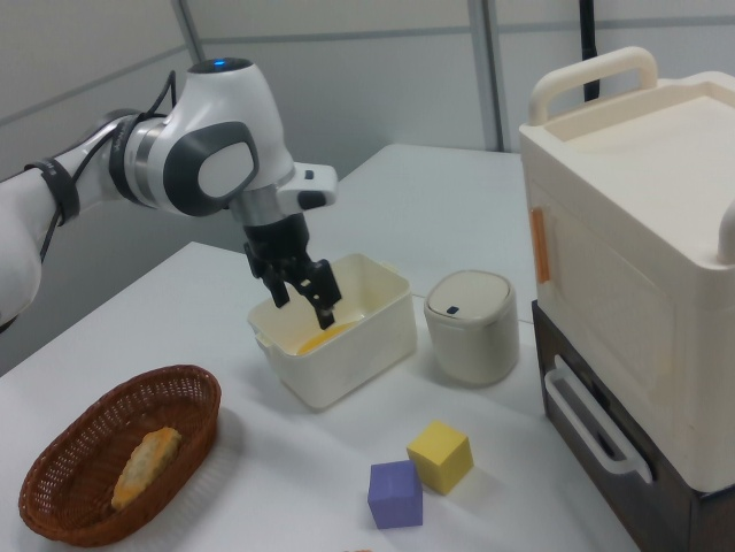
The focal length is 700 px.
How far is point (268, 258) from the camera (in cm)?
84.1
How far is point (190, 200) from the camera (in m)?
0.696
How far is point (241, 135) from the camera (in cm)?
71.8
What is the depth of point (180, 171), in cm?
68.0
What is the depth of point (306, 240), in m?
0.855
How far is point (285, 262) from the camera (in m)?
0.867
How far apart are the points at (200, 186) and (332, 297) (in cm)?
23.9
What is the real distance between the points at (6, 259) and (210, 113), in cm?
25.0
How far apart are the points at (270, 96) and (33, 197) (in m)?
0.262
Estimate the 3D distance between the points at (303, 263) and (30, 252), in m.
0.342
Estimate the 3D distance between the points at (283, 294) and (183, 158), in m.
0.319
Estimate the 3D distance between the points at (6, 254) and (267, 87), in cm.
32.6
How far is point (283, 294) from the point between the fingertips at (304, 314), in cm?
4.6
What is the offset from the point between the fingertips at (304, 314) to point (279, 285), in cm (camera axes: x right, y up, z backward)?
-3.5, 3.8, -1.2
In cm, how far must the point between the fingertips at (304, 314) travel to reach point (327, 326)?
5.6
